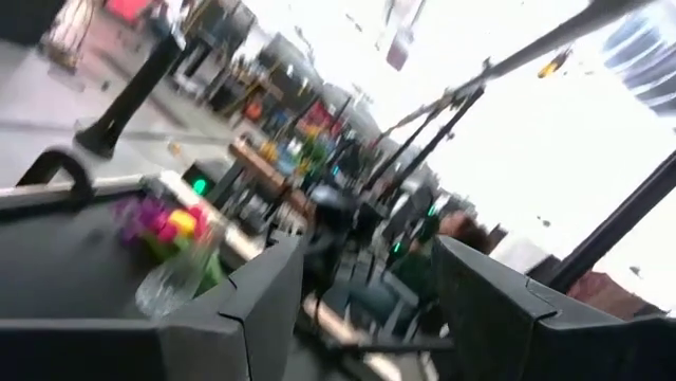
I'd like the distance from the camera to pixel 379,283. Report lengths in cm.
201.8

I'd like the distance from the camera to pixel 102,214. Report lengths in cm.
53.8

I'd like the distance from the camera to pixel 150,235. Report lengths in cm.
55.3

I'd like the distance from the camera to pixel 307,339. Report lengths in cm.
66.9

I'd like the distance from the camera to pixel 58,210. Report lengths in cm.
48.2

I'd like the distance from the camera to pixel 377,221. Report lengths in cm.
60.0

